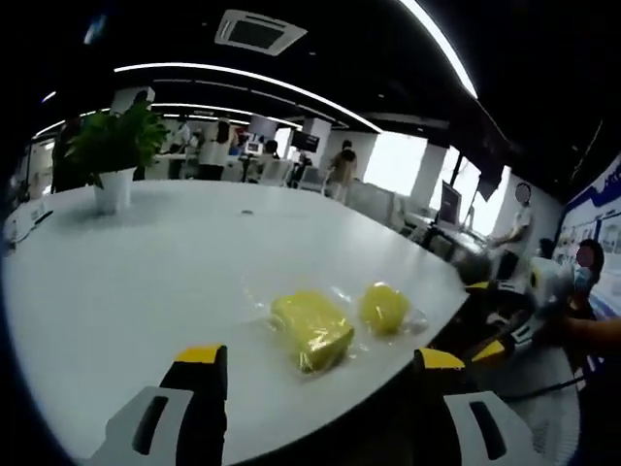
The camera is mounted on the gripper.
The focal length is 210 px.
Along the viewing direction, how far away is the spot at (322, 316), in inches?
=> 9.2 in
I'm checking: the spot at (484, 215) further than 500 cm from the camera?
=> No
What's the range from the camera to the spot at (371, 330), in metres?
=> 0.292 m
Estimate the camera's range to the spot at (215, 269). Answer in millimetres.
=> 317 mm
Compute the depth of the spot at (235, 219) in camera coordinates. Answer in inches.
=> 21.2 in
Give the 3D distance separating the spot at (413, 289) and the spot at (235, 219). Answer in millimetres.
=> 507 mm
